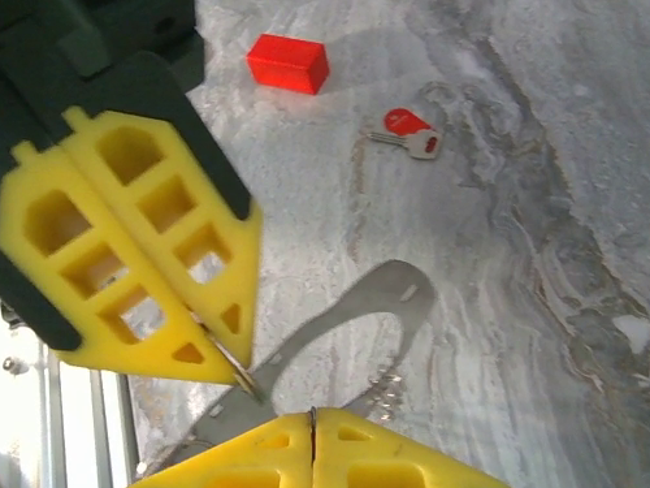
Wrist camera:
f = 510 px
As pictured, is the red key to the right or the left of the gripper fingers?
right

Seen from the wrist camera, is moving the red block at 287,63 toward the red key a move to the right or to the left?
right

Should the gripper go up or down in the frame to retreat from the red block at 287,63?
down

